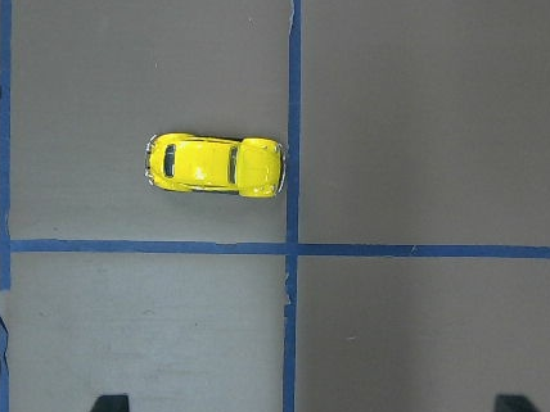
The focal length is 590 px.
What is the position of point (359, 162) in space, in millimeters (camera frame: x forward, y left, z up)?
(494, -70, 36)

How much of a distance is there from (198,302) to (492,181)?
10.40 inches

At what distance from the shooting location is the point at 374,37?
0.489m

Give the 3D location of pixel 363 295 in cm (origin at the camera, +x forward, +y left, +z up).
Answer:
(49.9, -7.3, -7.5)

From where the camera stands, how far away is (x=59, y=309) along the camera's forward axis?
19.53 inches

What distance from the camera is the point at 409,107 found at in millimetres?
492

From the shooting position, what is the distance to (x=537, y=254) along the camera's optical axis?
0.499m

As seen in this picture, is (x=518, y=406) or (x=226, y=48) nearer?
(x=518, y=406)

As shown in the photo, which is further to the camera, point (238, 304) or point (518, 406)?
point (238, 304)

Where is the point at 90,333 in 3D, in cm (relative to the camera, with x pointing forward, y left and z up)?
(49.7, 15.5, -10.7)

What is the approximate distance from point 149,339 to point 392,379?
0.206 meters

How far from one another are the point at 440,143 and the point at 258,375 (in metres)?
0.245

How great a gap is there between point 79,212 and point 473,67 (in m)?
0.348

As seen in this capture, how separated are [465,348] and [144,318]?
26.9 centimetres

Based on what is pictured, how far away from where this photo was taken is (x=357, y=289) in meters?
0.498

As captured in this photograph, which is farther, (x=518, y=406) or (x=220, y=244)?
(x=220, y=244)

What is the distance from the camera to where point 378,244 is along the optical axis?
19.56 inches

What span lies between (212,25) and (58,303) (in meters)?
0.266

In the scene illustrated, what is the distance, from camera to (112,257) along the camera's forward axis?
495 millimetres

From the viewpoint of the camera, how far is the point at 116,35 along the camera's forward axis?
1.597 feet

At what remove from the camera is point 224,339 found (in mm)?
499
